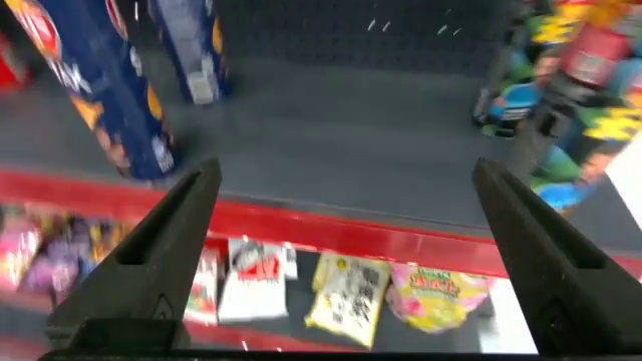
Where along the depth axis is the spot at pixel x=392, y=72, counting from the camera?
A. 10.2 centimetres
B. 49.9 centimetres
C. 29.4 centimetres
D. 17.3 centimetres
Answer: B.
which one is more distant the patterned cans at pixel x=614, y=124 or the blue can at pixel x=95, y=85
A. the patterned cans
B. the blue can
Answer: B.
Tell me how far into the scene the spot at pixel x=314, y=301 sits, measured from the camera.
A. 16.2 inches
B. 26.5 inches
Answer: B.
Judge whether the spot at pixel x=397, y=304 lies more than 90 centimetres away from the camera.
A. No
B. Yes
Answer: A.
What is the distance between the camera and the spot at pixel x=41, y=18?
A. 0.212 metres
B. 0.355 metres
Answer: A.
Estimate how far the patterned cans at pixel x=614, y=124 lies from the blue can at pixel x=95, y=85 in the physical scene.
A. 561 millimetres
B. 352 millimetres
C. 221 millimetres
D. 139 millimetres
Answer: B.
